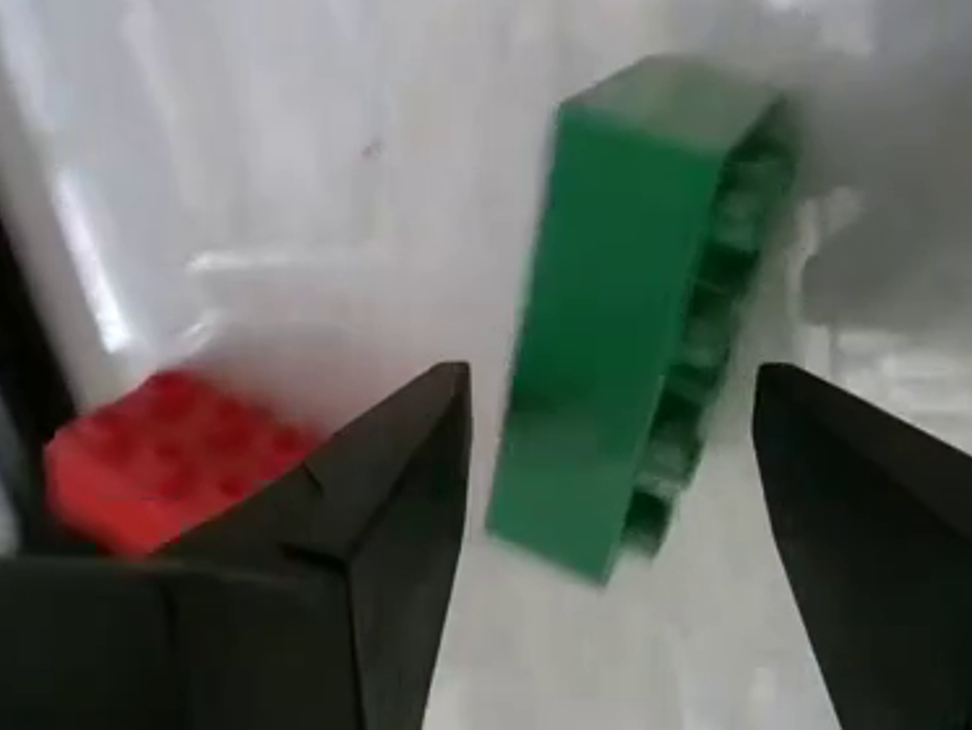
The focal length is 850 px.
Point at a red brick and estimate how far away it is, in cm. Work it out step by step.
Position in the image: (162, 454)
Edge pixels: (58, 517), (259, 401)
Apparent size = sqrt((259 - 58)^2 + (517 - 401)^2) = 232 px
Real size ≈ 4.7 cm
Depth = focal length * real size / apparent size = 850 * 4.7 / 232 = 17.2 cm
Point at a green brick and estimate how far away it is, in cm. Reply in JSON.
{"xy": [631, 301], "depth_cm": 9.7}
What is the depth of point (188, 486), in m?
0.16
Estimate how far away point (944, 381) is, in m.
0.12
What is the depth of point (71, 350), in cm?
21.2
